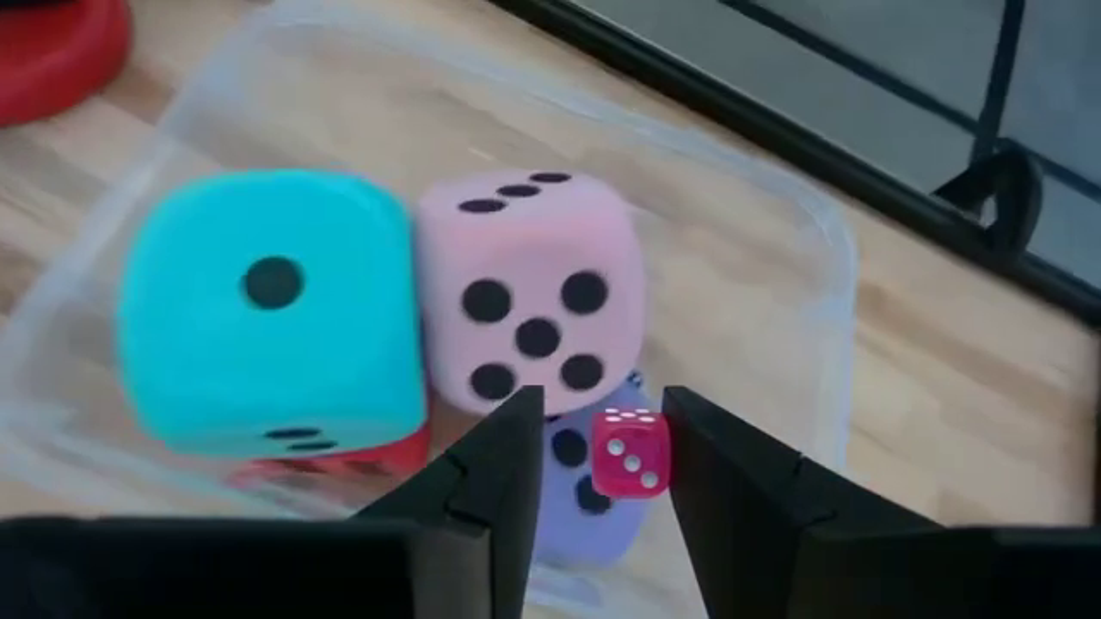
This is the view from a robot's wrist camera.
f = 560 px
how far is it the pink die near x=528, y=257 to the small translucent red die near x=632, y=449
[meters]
~0.098 m
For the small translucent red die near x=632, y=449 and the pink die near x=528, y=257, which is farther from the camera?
Probably the pink die.
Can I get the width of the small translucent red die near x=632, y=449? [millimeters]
It's about 13 mm across.
